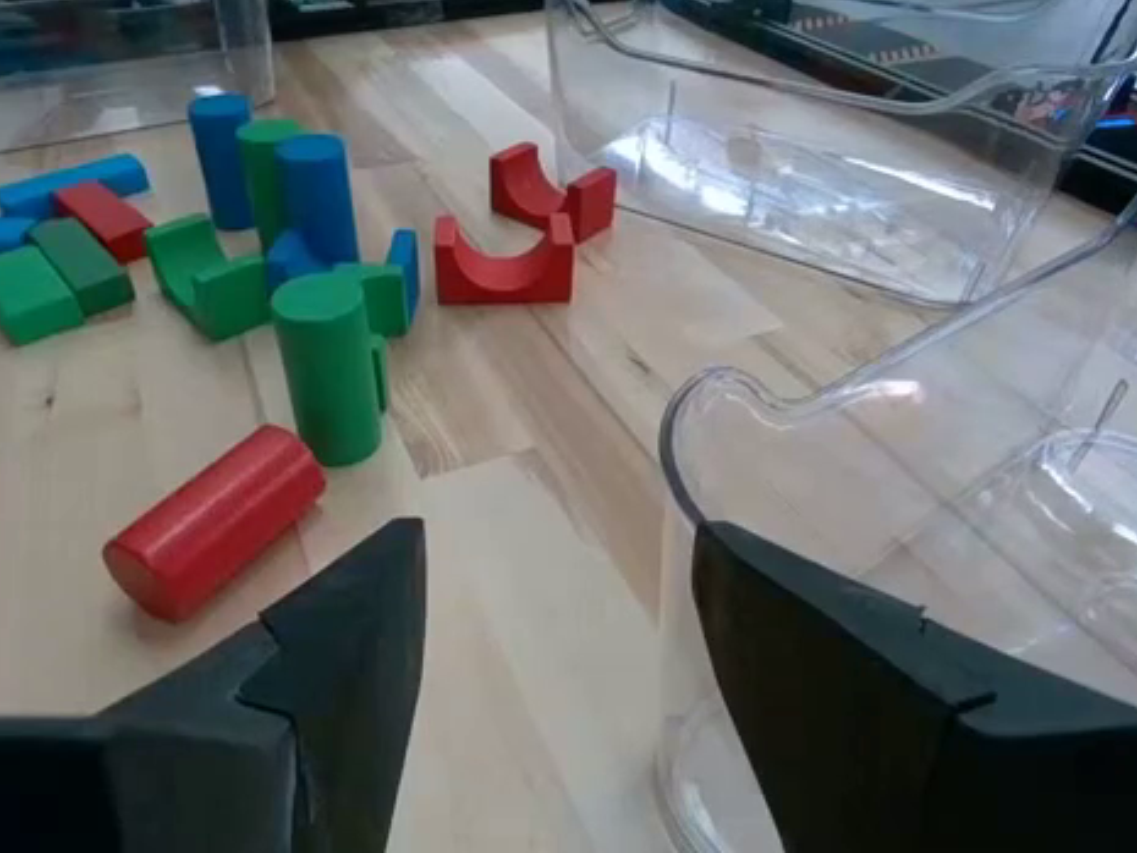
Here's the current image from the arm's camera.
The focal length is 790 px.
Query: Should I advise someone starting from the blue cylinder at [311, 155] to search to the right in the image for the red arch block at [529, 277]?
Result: Yes.
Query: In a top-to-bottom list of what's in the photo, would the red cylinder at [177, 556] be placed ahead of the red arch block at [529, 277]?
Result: No.
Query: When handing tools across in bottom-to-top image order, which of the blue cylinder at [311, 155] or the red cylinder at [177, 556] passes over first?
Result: The red cylinder.
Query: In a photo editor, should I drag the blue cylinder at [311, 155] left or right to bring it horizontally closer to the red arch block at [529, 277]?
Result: Right.
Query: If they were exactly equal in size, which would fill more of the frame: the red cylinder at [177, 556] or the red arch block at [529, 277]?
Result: The red cylinder.
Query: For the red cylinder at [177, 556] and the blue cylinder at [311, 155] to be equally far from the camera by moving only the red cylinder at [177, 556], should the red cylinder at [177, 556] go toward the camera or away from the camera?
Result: Away from the camera.
